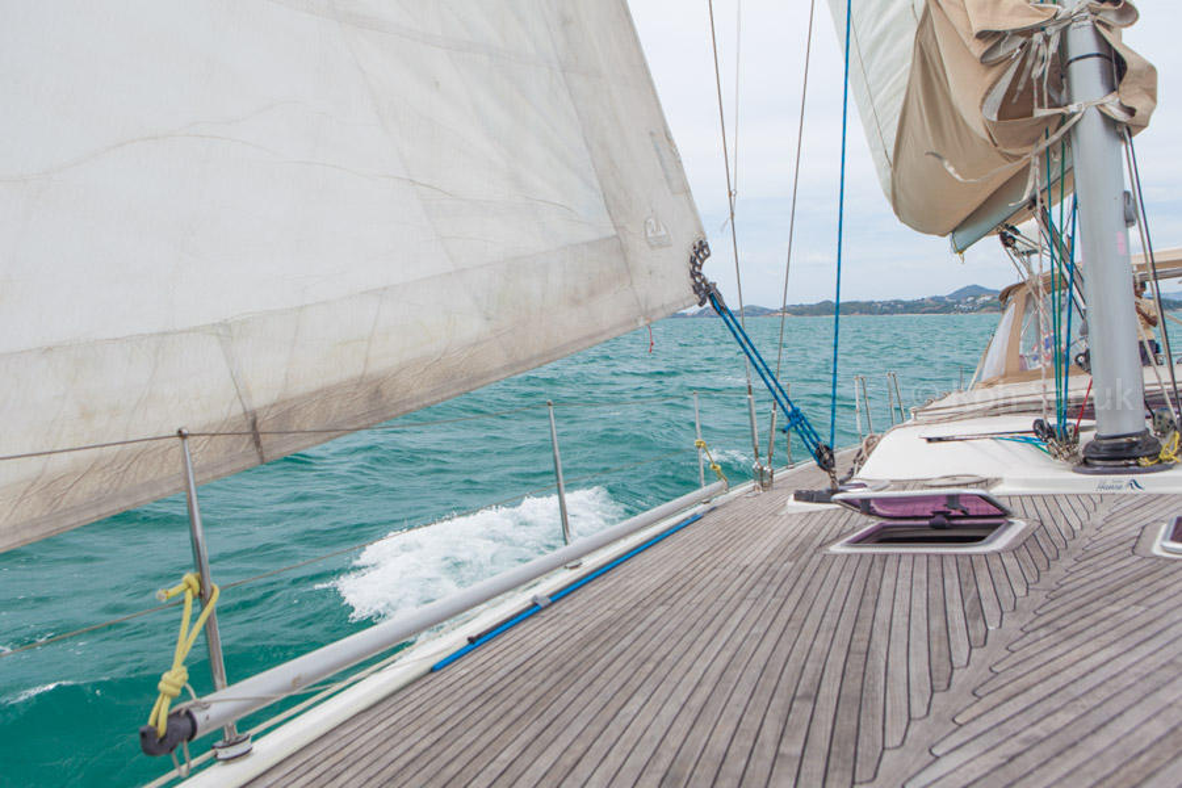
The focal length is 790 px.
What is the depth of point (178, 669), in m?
1.69
